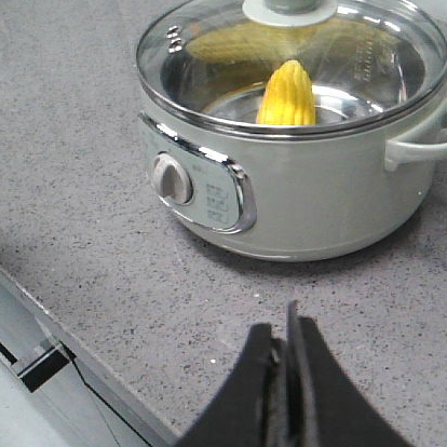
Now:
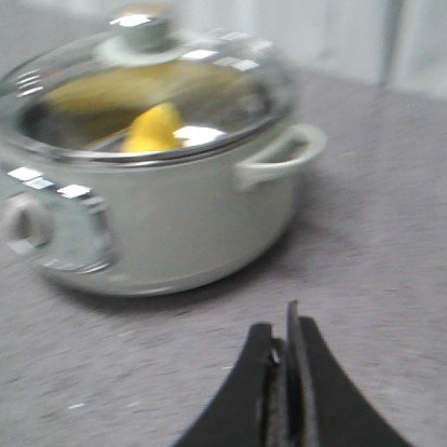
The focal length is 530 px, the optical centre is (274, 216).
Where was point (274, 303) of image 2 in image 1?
[405, 285]
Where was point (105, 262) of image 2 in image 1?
[244, 227]
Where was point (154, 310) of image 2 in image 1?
[282, 275]
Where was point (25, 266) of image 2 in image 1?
[164, 212]
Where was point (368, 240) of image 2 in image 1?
out of view
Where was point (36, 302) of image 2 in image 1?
[172, 253]
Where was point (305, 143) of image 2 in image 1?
out of view
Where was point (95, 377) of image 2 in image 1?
[228, 334]
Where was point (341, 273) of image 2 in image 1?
out of view
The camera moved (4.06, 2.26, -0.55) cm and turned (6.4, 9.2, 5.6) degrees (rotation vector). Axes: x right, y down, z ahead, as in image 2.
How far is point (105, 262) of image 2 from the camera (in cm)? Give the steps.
In image 1: (244, 227)
Lens distortion: small
Corrected for the turn = (244, 227) rotated by (-6.4, -9.2, -5.6) degrees = (161, 295)
Parallax in x = 161 - 105 = 56 px
Pixels from centre = 161 - 274 = -113 px
Depth = (focal length * move right - pixels from centre * move ahead) / parallax = (530 * 4.06 - (-113) * (-0.55)) / 56 = (2151.8 - 62.15) / 56 = 2089.65 / 56 = 37.3 cm
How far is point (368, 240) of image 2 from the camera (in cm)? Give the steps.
In image 1: out of view, so can't triangulate
Estimated depth ~ 49.7 cm
